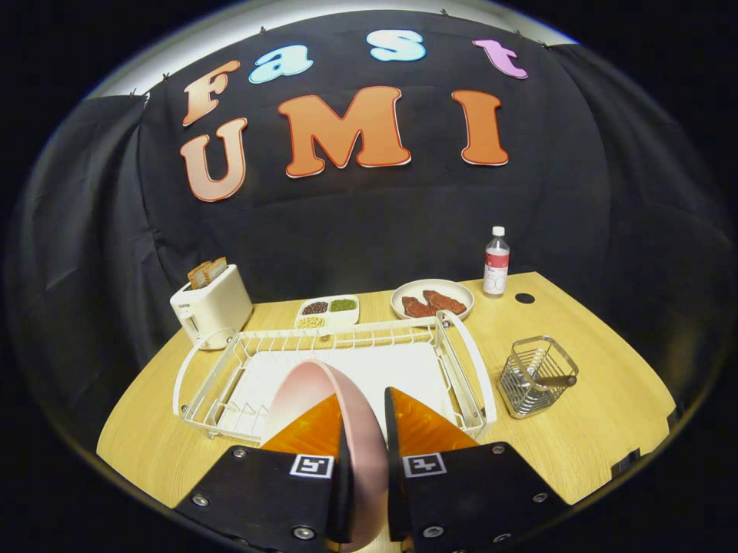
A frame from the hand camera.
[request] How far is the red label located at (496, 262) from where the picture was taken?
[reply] In this image, the depth of the red label located at (496, 262) is roughly 20.7 inches.
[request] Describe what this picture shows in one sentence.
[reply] A gripper holds a pink dish by a white dish rack on a wooden table, with kitchen items around it and colourful letters on a black curtain behind.
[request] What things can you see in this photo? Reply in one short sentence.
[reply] There is a toaster with bread, a divided dish, a plate of food, a bottle, a dish rack, a wire basket and a gripper holding a pink dish.
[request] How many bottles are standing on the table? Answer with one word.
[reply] One
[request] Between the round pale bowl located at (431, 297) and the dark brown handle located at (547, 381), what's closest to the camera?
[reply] Of the dark brown handle located at (547, 381) and the round pale bowl located at (431, 297), the one nearer the lens is the dark brown handle.
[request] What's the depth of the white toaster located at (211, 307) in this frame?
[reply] The white toaster located at (211, 307) appears at a camera distance of 17.8 inches.
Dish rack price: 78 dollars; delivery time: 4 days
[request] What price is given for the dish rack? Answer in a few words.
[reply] 78 dollars
